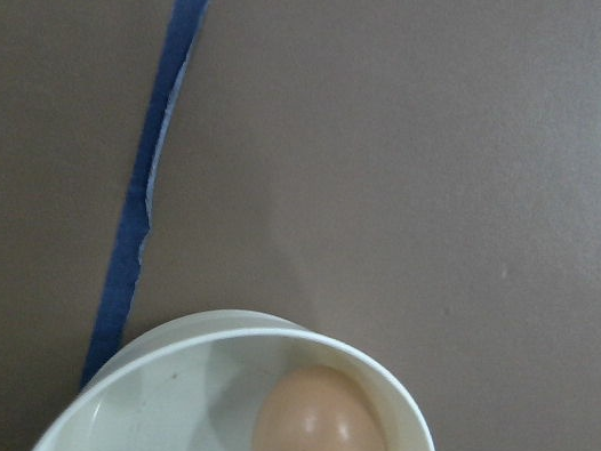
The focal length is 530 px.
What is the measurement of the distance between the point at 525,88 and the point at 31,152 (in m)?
0.16

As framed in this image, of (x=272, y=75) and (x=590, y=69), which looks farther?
(x=590, y=69)

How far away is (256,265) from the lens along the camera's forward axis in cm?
17.3

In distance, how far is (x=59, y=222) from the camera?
153mm

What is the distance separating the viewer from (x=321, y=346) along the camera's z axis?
0.571 feet

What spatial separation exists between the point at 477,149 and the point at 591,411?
0.417ft

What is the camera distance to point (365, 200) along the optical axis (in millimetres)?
180

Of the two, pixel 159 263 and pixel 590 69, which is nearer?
pixel 159 263

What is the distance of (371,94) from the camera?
0.17 m

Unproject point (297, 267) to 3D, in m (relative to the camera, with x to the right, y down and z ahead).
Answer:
(-0.001, 0.014, 0.177)

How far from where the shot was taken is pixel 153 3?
0.489 ft

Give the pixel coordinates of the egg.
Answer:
[317, 429]

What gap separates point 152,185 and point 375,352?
0.10 meters

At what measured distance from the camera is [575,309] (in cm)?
21.5

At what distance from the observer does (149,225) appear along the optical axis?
162 millimetres

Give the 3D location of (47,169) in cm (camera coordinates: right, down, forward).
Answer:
(-7.3, -1.6, 15.0)

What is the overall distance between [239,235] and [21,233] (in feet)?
0.21

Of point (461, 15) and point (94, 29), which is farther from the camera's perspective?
point (461, 15)
